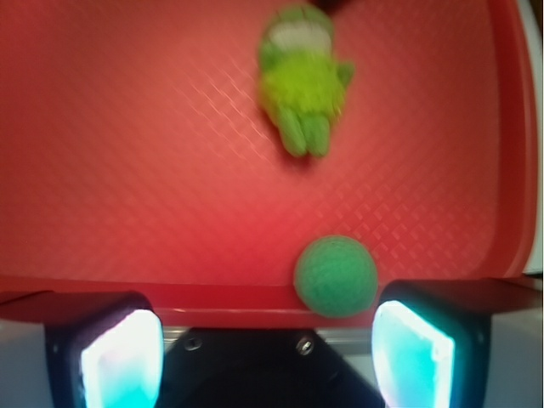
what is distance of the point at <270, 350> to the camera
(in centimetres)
Around 14.5 cm.
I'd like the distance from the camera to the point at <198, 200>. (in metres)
Around 0.160 m.
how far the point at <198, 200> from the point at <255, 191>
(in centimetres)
Around 3.3 cm.
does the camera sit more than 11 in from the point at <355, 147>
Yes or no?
No.
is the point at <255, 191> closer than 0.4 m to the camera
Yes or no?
Yes.
